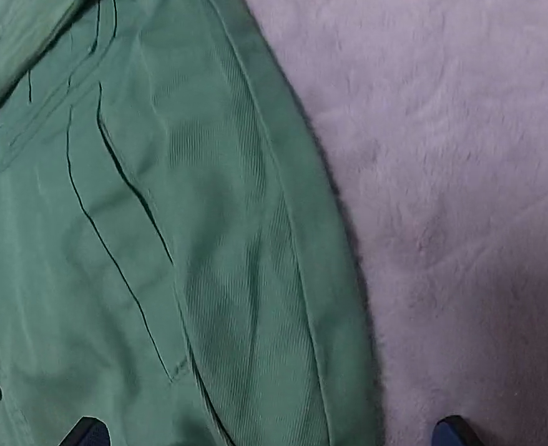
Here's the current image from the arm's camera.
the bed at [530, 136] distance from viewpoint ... 9.0 cm
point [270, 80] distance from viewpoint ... 12.2 cm
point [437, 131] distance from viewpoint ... 10.3 cm
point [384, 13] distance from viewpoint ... 11.2 cm
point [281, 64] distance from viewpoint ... 12.8 cm
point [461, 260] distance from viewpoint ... 9.7 cm
